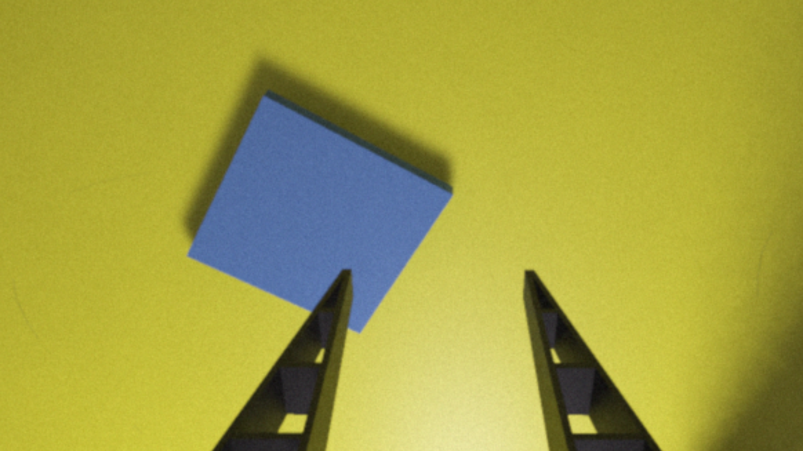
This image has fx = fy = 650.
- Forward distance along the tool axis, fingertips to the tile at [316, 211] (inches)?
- 3.7 in
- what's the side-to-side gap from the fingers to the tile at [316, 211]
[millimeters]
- 49 mm left
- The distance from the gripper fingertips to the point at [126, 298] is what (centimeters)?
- 19.0 cm
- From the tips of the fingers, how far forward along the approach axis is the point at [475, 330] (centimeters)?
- 10.1 cm
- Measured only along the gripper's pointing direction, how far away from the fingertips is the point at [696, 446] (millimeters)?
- 101 mm
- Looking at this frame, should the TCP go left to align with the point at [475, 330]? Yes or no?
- No
